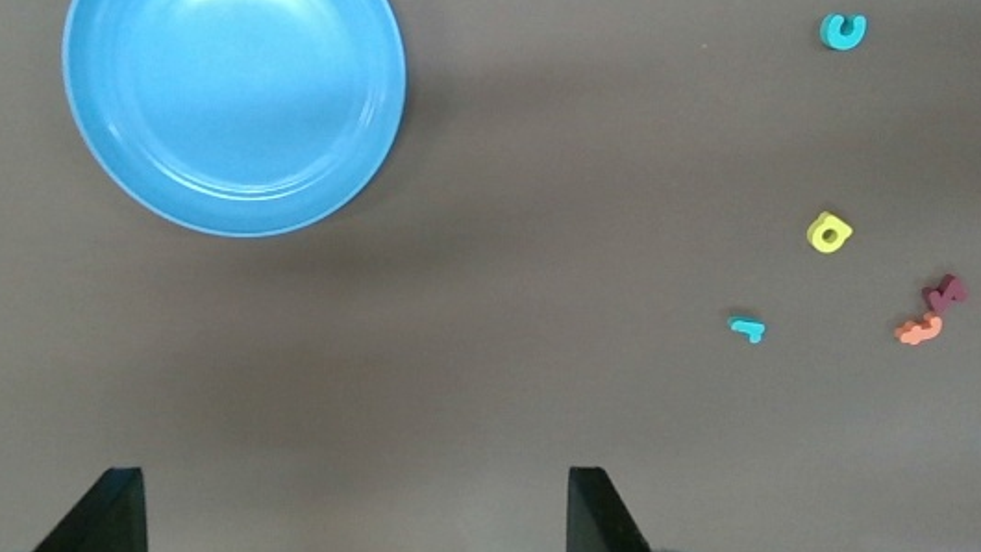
(1) I need to line up with the blue plate @ [235, 69]. How far sideways? (in cm) Just the number. Positive means left.
Solution: 9.2
(2) From the gripper's perspective, how far above or below its aim is the blue plate @ [235, 69]? (in cm) Just the number. Positive means down.
Solution: -12.4
(3) How far in front of the tool tip does the blue plate @ [235, 69] sit along the gripper's axis, ignoring sideways offset? (in cm) Just the number.
Solution: 28.3
